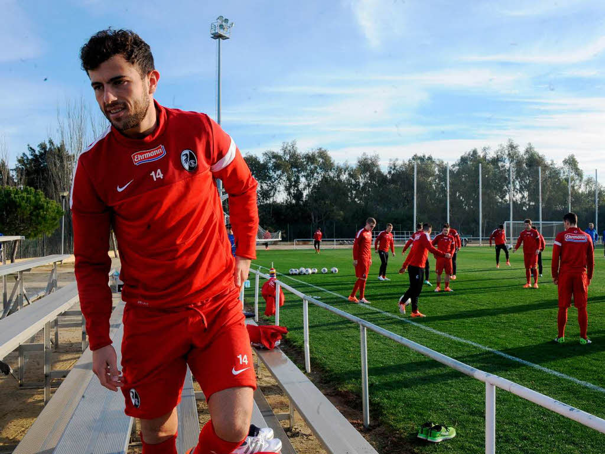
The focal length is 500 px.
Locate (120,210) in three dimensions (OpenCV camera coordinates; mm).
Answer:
(-709, -63, 1952)

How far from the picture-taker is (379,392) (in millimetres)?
5457

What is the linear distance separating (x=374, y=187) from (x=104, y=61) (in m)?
63.7

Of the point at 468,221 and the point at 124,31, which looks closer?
the point at 124,31

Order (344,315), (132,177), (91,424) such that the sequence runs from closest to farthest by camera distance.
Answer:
(132,177) < (91,424) < (344,315)

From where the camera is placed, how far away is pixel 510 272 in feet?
65.1

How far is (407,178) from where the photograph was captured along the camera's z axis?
6494 cm

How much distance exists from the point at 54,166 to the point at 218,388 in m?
34.7

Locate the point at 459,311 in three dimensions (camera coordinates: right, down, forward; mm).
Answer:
(3374, 1823, 10797)

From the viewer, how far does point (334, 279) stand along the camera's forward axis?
1786cm

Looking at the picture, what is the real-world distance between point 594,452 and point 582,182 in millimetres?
76160

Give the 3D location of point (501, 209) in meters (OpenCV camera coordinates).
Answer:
(26.31, -2.31, 66.44)

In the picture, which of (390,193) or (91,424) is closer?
(91,424)

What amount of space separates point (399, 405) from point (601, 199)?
258 ft

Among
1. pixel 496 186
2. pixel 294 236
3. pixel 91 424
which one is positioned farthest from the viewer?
pixel 496 186

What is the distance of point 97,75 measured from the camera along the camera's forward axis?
6.17 feet

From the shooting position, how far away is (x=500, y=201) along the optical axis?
68312 mm

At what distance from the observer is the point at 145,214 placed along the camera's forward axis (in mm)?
1924

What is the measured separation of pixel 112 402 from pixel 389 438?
2287mm

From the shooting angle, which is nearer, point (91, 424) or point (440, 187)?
point (91, 424)

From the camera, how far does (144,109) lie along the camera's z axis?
1.94 m

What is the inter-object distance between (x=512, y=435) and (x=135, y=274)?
3701 mm

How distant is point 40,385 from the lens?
577cm
